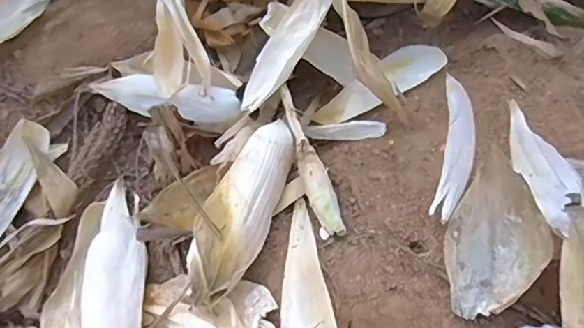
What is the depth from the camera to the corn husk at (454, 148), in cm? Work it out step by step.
Edge pixels: (460, 83), (443, 223)
True size across the view ≈ 17.5 cm
Apparent size = sqrt((460 - 443)^2 + (223 - 83)^2) = 141 px
Focal length ≈ 500 px
Depth = focal length * true size / apparent size = 500 * 17.5 / 141 = 62.1 cm
